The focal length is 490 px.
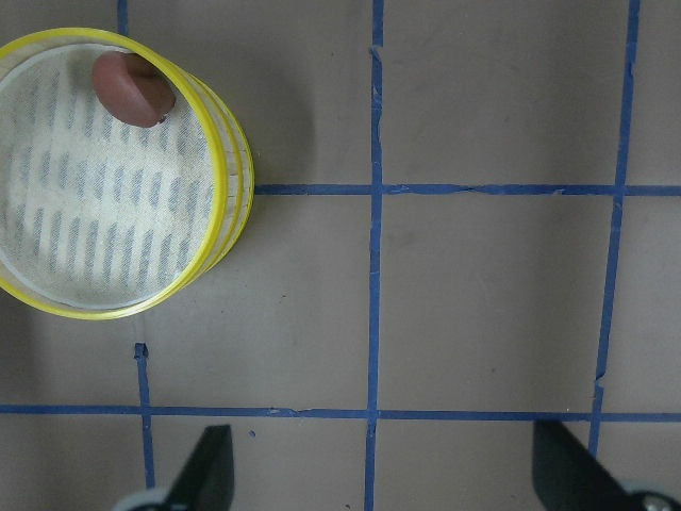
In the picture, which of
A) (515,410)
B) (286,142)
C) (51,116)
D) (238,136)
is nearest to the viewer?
(51,116)

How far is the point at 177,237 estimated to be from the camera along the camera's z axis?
0.41 m

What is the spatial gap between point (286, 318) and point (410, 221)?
0.525ft

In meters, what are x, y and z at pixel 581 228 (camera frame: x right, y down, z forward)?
(0.235, -0.028, 0.484)

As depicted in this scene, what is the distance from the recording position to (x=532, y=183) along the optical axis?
0.48 m

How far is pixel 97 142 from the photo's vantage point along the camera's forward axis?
1.300 feet

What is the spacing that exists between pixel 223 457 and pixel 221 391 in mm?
410

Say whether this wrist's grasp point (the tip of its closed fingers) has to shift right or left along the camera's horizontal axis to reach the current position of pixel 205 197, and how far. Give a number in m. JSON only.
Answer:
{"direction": "left", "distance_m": 0.123}

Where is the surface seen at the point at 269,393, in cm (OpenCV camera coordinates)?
(-7.6, 14.4, 52.3)

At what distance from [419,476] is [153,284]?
0.34 m

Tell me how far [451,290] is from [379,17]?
0.27 m

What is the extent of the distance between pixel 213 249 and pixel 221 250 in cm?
4.2

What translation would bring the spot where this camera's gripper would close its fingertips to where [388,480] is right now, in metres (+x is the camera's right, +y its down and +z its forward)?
(0.039, 0.185, 0.376)

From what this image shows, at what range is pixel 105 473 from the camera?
542 mm

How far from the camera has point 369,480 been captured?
537 millimetres

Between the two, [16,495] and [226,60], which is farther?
[16,495]

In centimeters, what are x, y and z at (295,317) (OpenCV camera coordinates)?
(-4.8, 6.2, 50.9)

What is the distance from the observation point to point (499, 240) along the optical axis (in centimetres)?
48.9

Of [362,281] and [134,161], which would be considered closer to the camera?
[134,161]

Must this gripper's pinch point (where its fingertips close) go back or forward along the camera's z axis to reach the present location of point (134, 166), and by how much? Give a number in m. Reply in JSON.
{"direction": "forward", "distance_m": 0.240}

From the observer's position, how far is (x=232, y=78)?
0.47m

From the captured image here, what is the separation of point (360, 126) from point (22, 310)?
1.302 ft

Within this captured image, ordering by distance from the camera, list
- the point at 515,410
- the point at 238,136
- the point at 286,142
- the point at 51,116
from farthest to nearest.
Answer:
the point at 515,410 → the point at 286,142 → the point at 238,136 → the point at 51,116

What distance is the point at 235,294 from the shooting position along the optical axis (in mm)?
506

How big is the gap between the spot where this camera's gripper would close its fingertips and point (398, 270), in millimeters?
343

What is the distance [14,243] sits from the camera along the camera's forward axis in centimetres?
40.0

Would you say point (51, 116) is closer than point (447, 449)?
Yes
